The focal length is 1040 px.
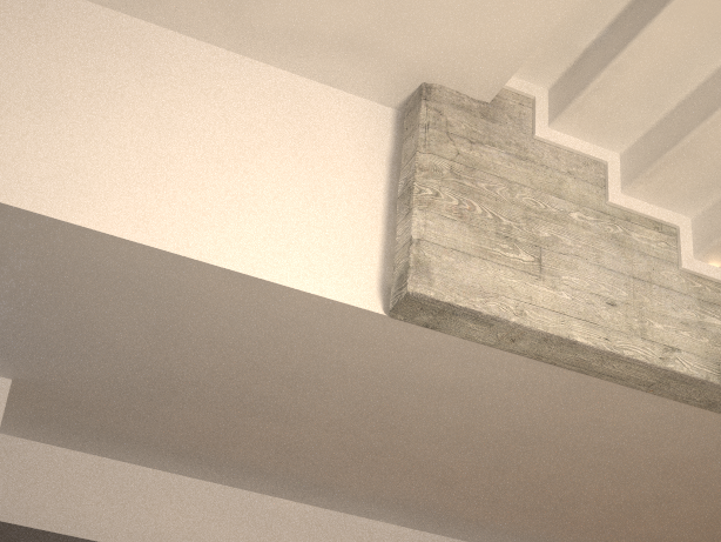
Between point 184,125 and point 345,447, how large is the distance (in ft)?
5.28

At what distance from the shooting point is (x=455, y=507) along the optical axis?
189 inches

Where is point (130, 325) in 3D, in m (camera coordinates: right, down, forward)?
(-0.78, 0.18, 3.52)

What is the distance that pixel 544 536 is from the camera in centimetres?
506

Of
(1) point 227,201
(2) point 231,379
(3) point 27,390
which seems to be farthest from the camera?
(3) point 27,390

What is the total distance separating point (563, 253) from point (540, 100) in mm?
595

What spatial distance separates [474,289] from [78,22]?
1513 millimetres

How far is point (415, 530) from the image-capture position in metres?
5.14

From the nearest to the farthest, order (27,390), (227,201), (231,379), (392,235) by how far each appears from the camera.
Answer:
1. (227,201)
2. (392,235)
3. (231,379)
4. (27,390)

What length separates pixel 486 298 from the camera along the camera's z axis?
3.28m

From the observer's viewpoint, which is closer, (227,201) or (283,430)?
(227,201)

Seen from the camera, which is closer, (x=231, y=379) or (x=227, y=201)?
(x=227, y=201)

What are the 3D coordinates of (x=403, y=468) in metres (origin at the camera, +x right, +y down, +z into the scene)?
(0.19, 0.85, 4.44)

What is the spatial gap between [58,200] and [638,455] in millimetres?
2436

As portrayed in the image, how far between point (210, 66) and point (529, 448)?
1.92 m

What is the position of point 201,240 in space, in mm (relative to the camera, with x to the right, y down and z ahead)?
(-484, -93, 3163)

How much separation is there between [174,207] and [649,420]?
6.21 ft

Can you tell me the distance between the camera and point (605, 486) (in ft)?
14.5

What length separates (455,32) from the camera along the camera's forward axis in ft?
11.2

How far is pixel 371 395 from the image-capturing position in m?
3.84

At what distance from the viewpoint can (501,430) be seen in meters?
4.01

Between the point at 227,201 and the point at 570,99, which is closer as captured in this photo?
the point at 227,201

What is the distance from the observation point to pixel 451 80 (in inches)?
142
